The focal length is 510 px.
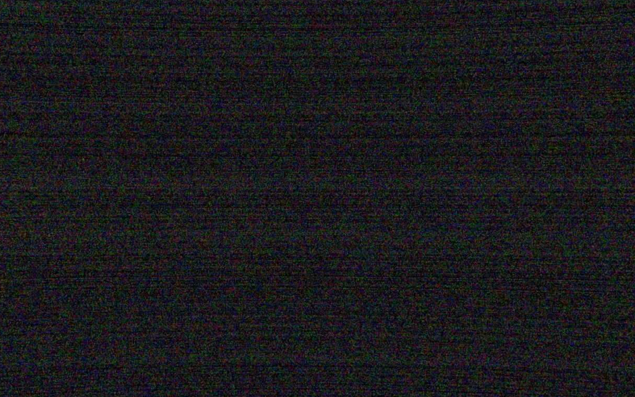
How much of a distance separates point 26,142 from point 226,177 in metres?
12.5

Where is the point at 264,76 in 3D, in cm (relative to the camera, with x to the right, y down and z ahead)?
(-231, -505, 2195)

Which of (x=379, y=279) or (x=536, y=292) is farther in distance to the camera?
(x=379, y=279)

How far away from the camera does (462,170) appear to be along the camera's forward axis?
15.7 meters

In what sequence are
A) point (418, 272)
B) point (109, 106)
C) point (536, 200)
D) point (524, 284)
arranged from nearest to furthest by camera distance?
point (524, 284) → point (418, 272) → point (536, 200) → point (109, 106)

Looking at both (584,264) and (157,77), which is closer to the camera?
(584,264)

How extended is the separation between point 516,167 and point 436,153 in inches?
158

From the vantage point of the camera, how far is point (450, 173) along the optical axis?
1657 centimetres

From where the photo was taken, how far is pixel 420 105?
18.0 m

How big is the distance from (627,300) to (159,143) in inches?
761

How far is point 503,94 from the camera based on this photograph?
1613 centimetres

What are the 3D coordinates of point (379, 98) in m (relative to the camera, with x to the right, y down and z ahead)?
(2.28, -3.64, 19.57)

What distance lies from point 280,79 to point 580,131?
12.1 metres

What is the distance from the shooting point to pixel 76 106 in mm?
25893

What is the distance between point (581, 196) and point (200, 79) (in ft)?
62.2

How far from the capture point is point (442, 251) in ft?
39.3

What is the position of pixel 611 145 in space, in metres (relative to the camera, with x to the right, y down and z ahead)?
(7.67, -1.35, 14.28)

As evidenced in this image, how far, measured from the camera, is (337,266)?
10.7 metres

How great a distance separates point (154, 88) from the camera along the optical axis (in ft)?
81.6

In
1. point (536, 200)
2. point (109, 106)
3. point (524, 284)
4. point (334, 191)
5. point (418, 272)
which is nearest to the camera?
point (524, 284)

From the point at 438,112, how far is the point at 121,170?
14191 millimetres

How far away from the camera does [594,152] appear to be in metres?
14.3
